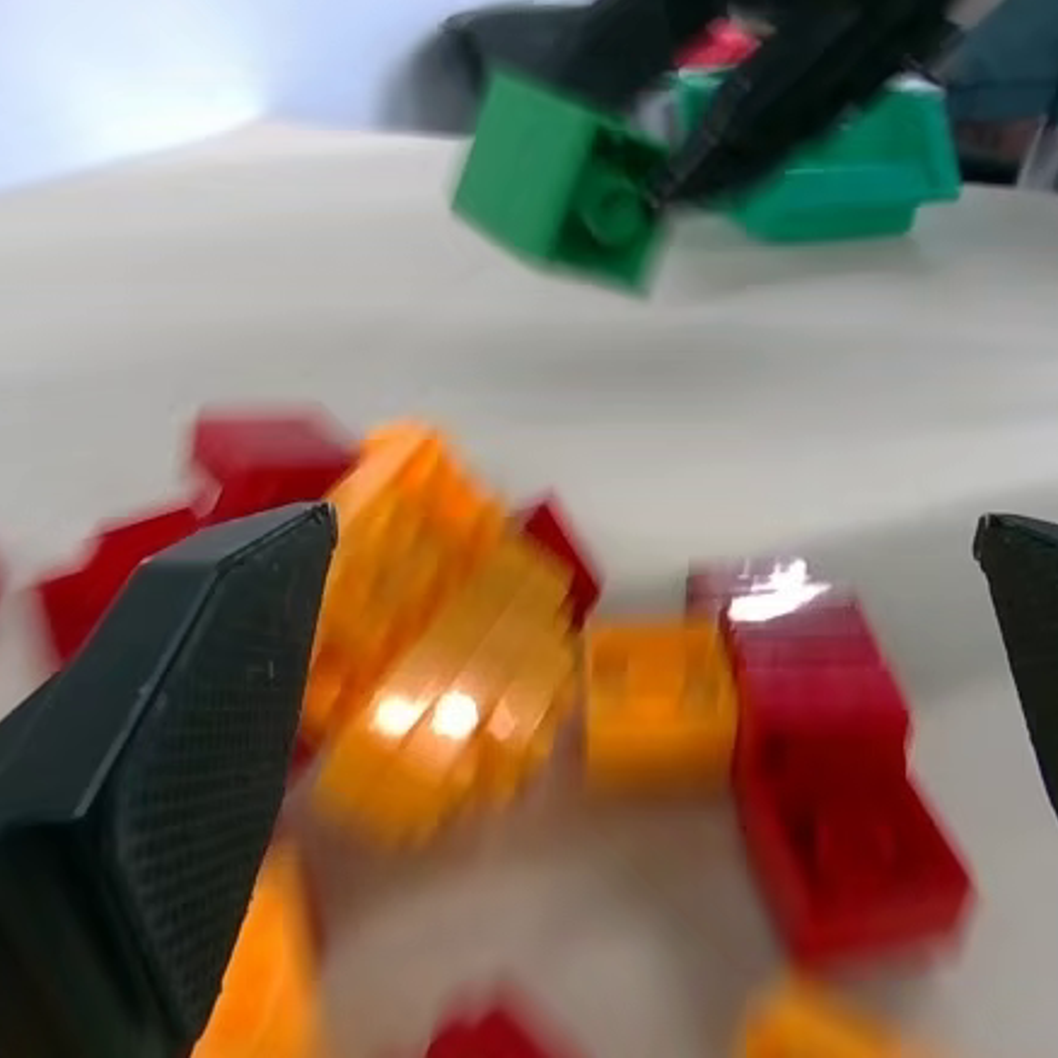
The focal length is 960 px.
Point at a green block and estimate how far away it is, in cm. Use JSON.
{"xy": [551, 177], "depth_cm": 20.3}
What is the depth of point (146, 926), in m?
0.061
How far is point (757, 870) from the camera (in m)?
0.197
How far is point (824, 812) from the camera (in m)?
0.187
